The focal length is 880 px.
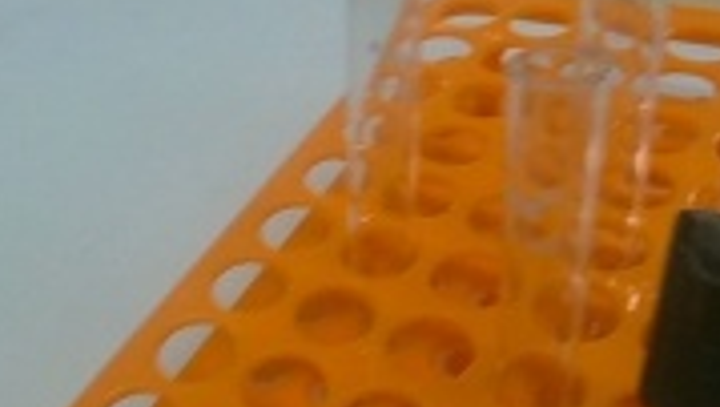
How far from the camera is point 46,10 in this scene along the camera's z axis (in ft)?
1.400

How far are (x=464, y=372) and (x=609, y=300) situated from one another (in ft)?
0.120

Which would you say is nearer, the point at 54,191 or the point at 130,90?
the point at 54,191

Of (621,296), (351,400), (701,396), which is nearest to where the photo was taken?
(701,396)

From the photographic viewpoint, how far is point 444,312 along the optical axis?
0.197 m

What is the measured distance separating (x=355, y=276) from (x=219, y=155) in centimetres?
13.7

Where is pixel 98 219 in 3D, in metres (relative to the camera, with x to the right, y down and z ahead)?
(-0.093, 0.005, 0.302)

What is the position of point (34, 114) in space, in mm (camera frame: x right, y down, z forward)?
(-138, -38, 356)

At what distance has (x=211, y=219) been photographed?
30.0 cm

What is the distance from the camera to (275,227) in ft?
0.804

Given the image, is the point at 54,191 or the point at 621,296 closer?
the point at 621,296

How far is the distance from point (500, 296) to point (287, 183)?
2.64 inches

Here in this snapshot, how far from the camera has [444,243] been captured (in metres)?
0.214

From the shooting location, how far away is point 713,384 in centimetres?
8.8

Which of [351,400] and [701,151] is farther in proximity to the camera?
[701,151]

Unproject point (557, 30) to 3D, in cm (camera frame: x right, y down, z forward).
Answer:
(5.9, -5.3, 29.3)

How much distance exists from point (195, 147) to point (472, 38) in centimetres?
11.0

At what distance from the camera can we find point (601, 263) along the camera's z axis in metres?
0.213

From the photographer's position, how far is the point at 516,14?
11.69 inches

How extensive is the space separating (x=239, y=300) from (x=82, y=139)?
167 mm

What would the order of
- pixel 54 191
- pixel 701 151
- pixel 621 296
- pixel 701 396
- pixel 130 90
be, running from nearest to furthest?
pixel 701 396 → pixel 621 296 → pixel 701 151 → pixel 54 191 → pixel 130 90

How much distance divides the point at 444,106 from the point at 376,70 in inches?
2.75

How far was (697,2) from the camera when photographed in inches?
16.68
